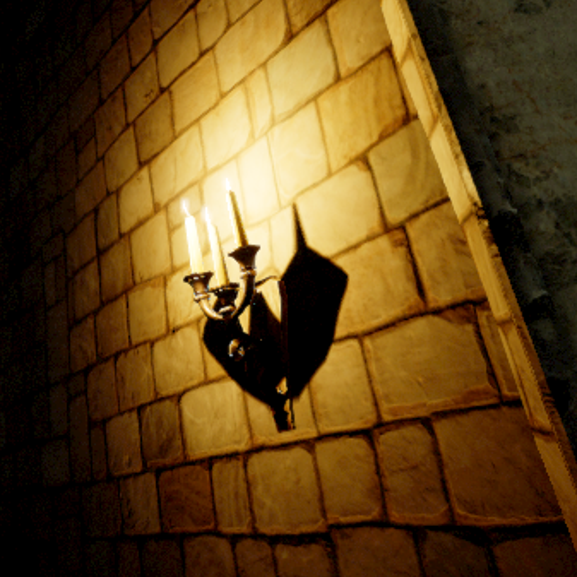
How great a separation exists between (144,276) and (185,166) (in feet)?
2.30

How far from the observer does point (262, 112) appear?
8.24 feet

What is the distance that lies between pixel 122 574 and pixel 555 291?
9.85 ft

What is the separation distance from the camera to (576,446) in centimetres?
124

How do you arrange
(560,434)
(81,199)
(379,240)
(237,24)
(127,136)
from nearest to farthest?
(560,434)
(379,240)
(237,24)
(127,136)
(81,199)

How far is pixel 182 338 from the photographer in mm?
2973

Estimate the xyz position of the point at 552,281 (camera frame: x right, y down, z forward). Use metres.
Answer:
(0.69, -0.02, 1.35)

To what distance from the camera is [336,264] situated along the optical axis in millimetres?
2152

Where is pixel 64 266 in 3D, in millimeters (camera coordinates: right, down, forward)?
(-1571, -192, 4199)

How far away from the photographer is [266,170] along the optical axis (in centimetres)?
249

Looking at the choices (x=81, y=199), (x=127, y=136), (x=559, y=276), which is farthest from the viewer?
(x=81, y=199)

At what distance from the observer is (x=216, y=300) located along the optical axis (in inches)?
108

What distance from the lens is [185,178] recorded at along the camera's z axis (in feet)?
9.83

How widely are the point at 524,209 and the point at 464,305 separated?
17.0 inches

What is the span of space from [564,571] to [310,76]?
6.44 ft

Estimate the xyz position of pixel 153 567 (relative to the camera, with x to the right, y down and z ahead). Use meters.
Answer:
(-0.66, 1.41, 3.15)

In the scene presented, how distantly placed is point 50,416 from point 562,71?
395cm

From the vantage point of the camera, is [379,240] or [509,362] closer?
[509,362]

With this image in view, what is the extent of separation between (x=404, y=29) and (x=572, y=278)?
1.03 metres

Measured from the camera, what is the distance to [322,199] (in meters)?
2.21

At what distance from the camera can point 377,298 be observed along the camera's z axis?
1996mm

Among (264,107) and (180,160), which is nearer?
(264,107)

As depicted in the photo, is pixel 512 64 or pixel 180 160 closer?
pixel 512 64
